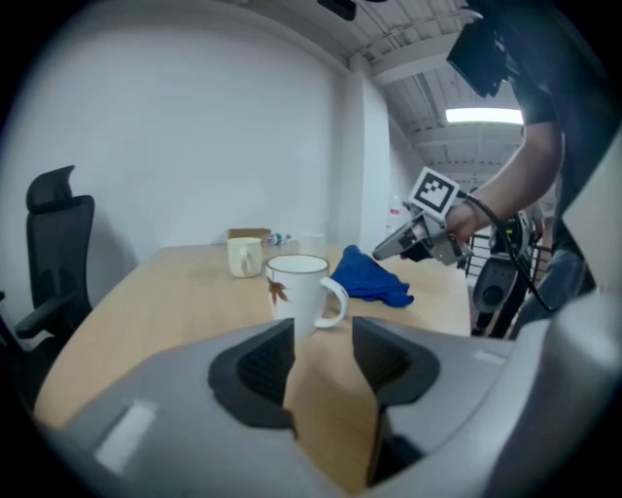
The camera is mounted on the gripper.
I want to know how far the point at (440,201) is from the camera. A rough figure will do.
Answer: 18 centimetres.
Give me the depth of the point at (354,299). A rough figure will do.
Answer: 27 centimetres.
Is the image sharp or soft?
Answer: Slightly soft and hazy.
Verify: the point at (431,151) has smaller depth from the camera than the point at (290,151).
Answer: No.
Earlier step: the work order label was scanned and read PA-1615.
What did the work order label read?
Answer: The work order label read PA-1615.
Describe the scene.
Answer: A gripper's dark fingers point toward a white mug with a leaf design on a light wooden table. Behind it are a cream mug and a crumpled blue cloth, with a black office chair to the left. On the right, a person holds another gripper device with a black-and-white square marker on it.
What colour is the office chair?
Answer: The office chair is black.
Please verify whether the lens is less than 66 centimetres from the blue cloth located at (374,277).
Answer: Yes.
